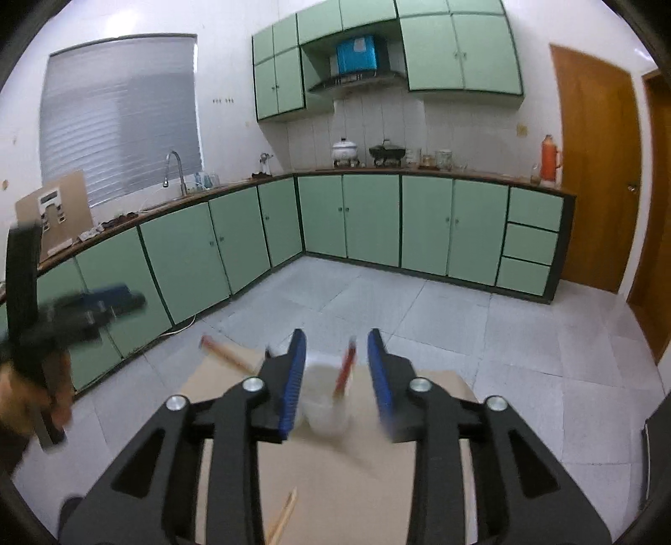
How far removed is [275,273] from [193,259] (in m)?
0.798

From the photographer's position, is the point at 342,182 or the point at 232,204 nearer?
the point at 232,204

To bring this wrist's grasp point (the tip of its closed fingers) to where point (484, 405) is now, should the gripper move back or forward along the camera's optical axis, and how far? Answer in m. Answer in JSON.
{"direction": "back", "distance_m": 0.060}

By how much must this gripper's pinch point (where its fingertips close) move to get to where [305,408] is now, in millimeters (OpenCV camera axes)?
(-48, 167, 225)

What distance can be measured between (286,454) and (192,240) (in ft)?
4.745

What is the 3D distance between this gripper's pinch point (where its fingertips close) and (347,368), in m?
0.159

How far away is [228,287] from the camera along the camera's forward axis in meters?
1.720

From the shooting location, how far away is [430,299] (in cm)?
159.6

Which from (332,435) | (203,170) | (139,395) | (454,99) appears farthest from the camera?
(203,170)

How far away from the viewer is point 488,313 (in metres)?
1.391

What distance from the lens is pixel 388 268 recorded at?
2005 mm

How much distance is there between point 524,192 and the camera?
118.2 cm

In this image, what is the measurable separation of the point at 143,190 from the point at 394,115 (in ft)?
7.041

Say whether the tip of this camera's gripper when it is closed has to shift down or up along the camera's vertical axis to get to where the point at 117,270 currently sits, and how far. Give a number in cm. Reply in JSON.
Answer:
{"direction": "up", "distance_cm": 5.9}

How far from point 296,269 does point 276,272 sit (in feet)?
0.553

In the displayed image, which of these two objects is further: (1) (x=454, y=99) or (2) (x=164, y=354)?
(1) (x=454, y=99)

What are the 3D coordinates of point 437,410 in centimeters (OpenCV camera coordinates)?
(3.2, 4.3, 6.9)

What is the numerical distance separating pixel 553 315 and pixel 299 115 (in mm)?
2715

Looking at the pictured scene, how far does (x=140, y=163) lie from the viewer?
138.5 centimetres

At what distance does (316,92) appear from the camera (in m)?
1.763

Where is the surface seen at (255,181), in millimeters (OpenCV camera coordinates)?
(-609, -697, 1776)

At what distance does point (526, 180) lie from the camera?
1.247m

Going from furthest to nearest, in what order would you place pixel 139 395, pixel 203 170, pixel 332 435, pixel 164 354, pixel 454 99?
pixel 203 170 > pixel 454 99 > pixel 164 354 > pixel 139 395 > pixel 332 435

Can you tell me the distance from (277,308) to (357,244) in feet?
2.702

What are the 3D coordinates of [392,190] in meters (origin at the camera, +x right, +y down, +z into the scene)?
(0.386, -0.583, 1.692)

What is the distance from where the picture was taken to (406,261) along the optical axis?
6.144ft

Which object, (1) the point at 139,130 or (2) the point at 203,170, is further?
(2) the point at 203,170
